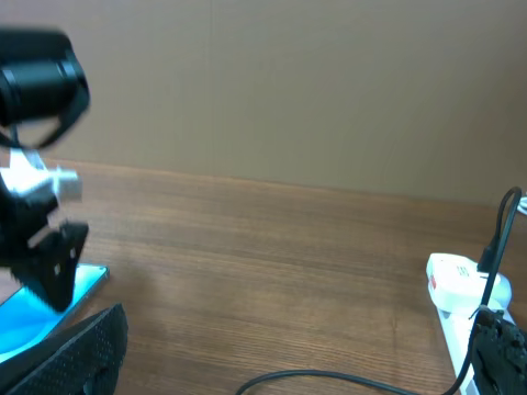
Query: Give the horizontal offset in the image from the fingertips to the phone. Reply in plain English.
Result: 9.7in left to line up with the phone.
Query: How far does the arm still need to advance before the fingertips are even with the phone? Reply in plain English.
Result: Close to 6.4in.
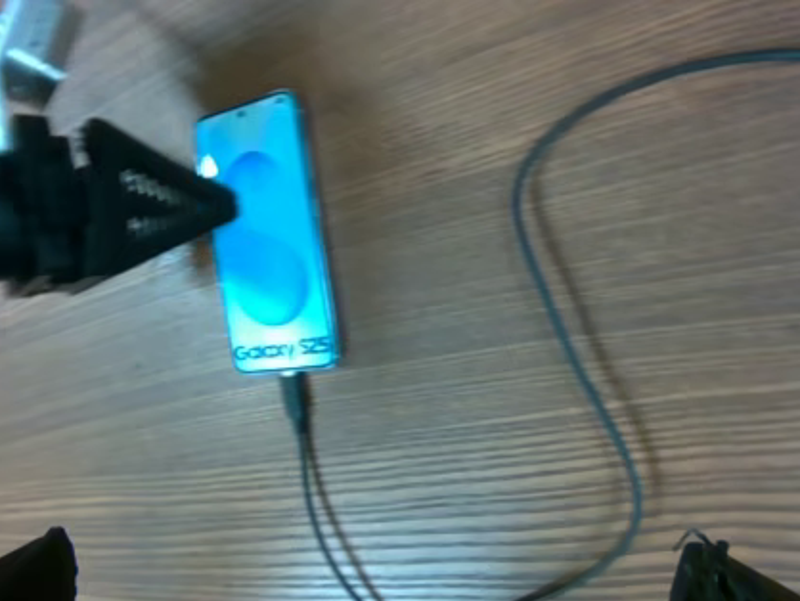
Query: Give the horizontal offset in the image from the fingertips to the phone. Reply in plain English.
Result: 2.3in left to line up with the phone.
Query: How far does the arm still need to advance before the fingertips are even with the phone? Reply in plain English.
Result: Close to 10.0in.
